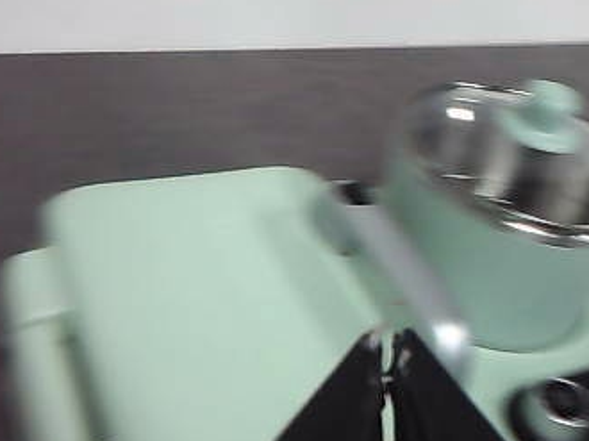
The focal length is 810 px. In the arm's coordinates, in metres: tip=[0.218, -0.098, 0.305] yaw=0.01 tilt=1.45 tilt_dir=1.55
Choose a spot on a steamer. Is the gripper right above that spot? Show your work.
Steamer: pixel (518, 225)
Spot straight below the gripper: below the image
Error right in the image ≈ 0.094 m
Error up in the image ≈ 0.263 m
Image right, in the arm's axes = (cos(yaw), sin(yaw)) = (cos(0.01), sin(0.01)) = (1.000, 0.010)
Image up, in the arm's axes = (-sin(yaw), cos(yaw)) = (-0.010, 1.000)
Move = error right × image right + error up × image up = 0.094 × (1.000, 0.010) + 0.263 × (-0.010, 1.000) = (0.091, 0.264) m
Goal = tip + move = (0.218, -0.098) + (0.091, 0.264) = (0.309, 0.166) m
Length of the move = √(0.091² + 0.264²) = 0.279 m
Lined up (within 0.02 m)? 0.279 ≥ 0.02, so no
